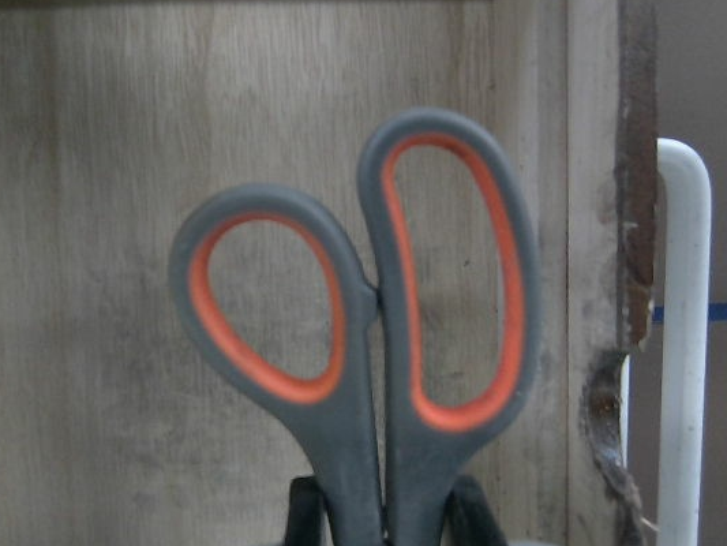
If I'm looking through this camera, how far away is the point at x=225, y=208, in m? About 0.136 m from the camera.
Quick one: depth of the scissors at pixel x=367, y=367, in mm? Approximately 141 mm.
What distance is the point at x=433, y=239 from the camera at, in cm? Roughly 22.8 cm from the viewpoint.
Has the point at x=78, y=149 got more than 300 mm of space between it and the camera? No
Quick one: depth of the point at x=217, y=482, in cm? It's about 22.5 cm away.
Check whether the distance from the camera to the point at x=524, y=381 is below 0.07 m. No
